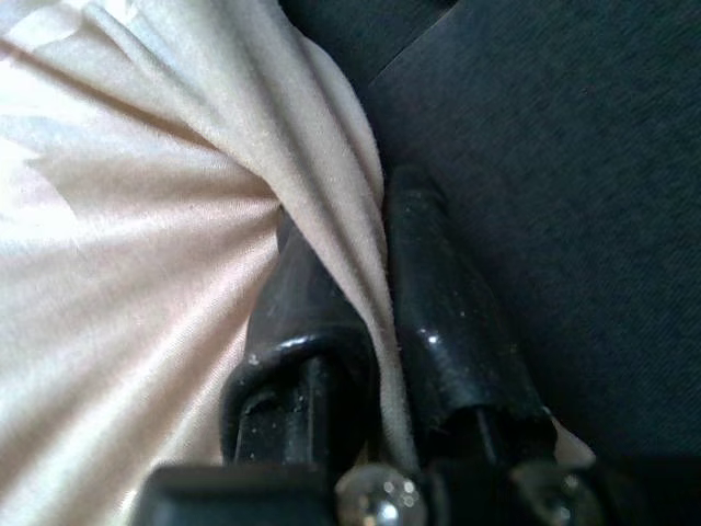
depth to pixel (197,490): 48 mm
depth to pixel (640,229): 120 mm
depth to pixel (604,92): 118 mm
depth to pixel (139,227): 85 mm
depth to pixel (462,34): 136 mm
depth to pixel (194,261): 84 mm
